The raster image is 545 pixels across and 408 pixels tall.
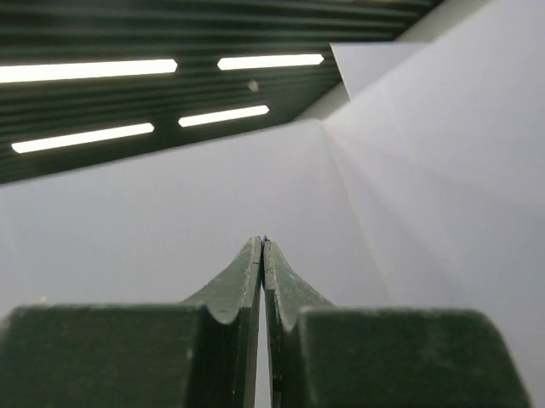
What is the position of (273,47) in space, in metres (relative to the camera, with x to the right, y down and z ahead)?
(0.068, -1.353, 2.807)

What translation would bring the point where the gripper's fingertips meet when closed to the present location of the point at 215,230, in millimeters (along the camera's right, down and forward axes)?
(-117, 38, 646)

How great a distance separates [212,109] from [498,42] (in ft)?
9.781

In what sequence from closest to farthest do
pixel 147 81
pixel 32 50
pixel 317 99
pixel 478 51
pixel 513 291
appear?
1. pixel 478 51
2. pixel 513 291
3. pixel 32 50
4. pixel 147 81
5. pixel 317 99

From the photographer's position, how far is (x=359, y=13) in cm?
288.1

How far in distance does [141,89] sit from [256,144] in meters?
2.067

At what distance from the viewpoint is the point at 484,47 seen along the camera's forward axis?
65.4cm

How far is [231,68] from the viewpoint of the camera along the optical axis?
2795 millimetres

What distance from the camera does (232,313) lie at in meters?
0.070

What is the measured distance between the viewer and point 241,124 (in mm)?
4007

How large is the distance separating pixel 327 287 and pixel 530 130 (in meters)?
0.570

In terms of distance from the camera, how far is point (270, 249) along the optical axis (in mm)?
127

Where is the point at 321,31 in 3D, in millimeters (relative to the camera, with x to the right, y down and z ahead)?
(484, -1532, 2880)

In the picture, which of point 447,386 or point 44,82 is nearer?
point 447,386

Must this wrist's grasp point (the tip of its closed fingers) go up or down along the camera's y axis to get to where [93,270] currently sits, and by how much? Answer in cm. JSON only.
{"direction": "down", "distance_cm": 10.7}

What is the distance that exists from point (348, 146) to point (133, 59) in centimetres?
189.1

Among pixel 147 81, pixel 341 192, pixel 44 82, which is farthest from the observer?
pixel 147 81

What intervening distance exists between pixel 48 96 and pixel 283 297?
2.750 meters

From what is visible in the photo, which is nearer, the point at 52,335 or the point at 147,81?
the point at 52,335

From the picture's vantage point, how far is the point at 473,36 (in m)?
0.665

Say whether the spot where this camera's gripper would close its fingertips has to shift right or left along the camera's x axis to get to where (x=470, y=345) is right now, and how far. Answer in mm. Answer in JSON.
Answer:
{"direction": "right", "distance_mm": 21}

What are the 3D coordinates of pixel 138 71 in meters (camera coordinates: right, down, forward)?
(-0.898, -0.955, 2.336)

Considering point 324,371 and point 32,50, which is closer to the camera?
point 324,371

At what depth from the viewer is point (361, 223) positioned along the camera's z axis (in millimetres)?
1029

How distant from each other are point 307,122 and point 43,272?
2.560 feet

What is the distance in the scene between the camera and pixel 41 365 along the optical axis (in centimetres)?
3.0

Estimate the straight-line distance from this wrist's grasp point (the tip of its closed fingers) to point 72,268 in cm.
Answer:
61.9
